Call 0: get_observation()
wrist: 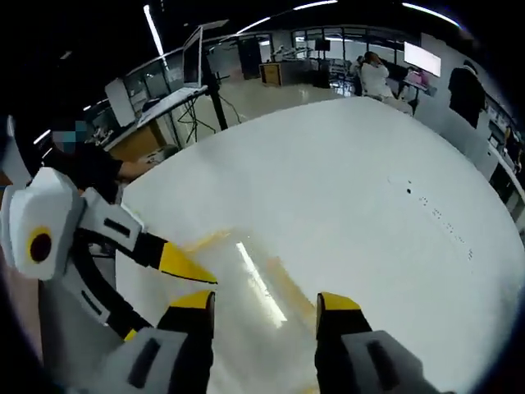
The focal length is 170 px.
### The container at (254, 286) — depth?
The distance from the camera to the container at (254, 286) is 0.207m.

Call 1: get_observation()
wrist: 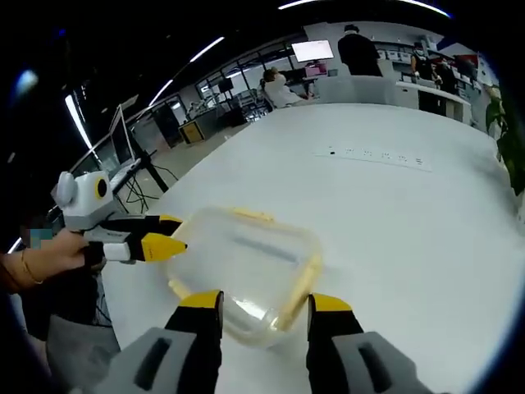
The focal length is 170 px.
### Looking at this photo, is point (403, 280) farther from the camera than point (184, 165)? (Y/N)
N

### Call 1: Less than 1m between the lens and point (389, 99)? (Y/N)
Y

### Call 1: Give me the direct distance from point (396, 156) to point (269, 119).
The actual distance between point (396, 156) and point (269, 119) is close to 0.608m.

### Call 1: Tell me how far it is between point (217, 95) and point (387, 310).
distance from point (217, 95) to point (387, 310) is roughly 5.400m

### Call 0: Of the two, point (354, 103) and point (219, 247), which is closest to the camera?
Of point (354, 103) and point (219, 247), the lower depth value goes to point (219, 247).

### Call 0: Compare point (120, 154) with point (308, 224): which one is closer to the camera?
Between point (120, 154) and point (308, 224), the one that comes first in depth is point (308, 224).

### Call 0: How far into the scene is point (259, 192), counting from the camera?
Point (259, 192) sits 0.309m from the camera.

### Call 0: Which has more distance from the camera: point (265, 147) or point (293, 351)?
Checking point (293, 351) against point (265, 147), the farther from the camera turns out to be point (265, 147).

